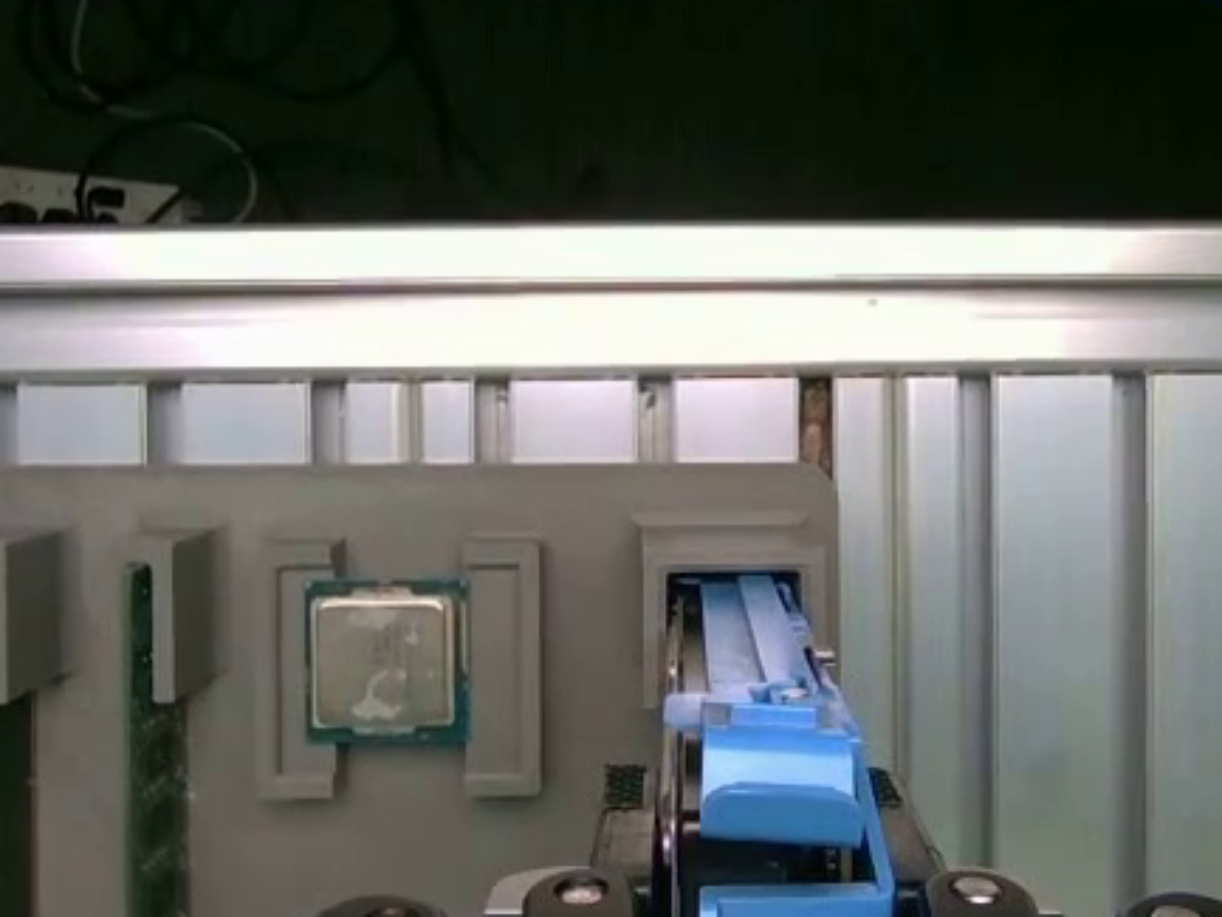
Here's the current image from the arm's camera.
(1) What does the processor chip measure across in centimeters?
Solution: 3.4 cm
(2) Tell me the distance between the camera and the processor chip. Use centimeters.
Solution: 25.3 cm
